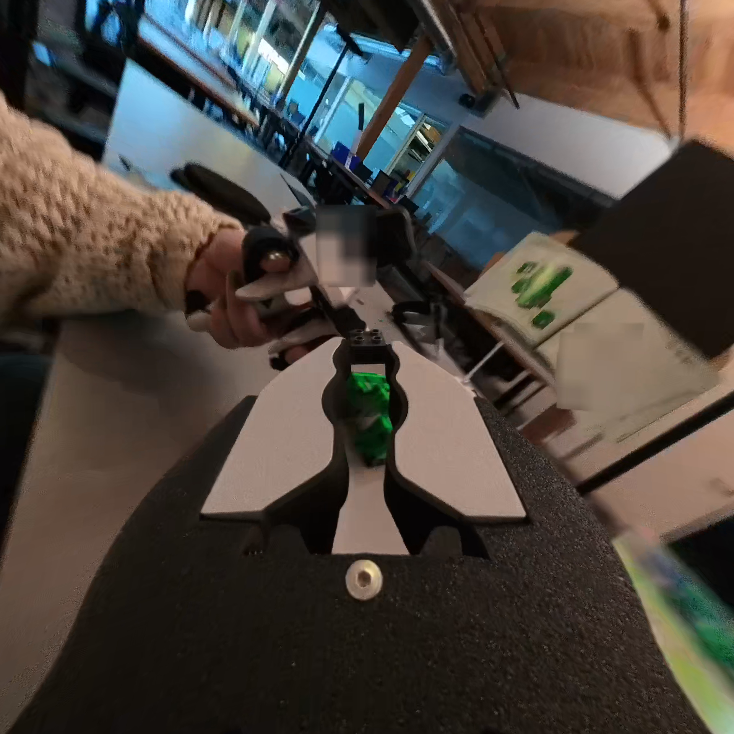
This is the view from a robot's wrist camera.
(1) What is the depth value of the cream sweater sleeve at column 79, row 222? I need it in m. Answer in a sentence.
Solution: The distance from the camera to the cream sweater sleeve at column 79, row 222 is 0.215 m.
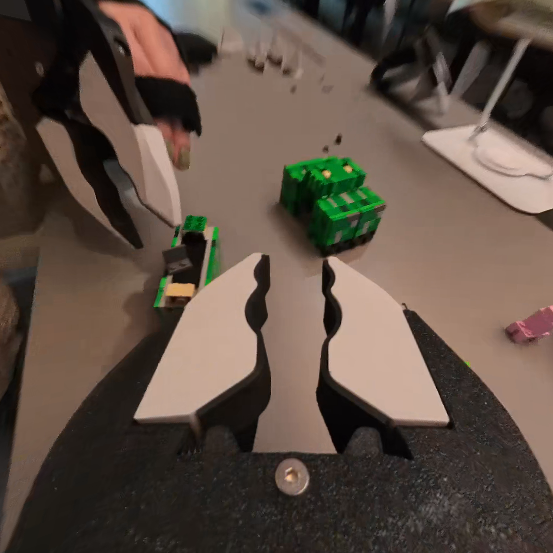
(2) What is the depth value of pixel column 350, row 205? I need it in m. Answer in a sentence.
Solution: The distance from the camera to pixel column 350, row 205 is 0.272 m.
